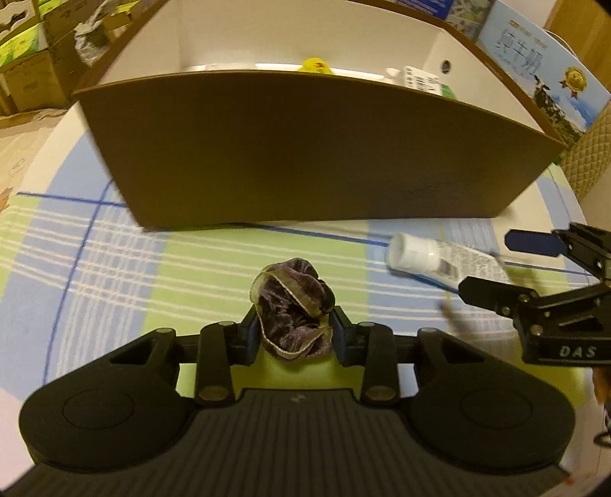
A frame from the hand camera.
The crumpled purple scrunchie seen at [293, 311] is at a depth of 134 mm.
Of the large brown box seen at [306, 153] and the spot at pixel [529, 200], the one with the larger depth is the spot at pixel [529, 200].
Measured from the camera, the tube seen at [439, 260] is 190 mm away.
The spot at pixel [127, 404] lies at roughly 49 mm from the camera.
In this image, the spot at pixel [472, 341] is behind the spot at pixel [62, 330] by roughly 44 mm.
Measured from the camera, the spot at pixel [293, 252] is 199 mm away.
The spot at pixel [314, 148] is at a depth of 141 mm.
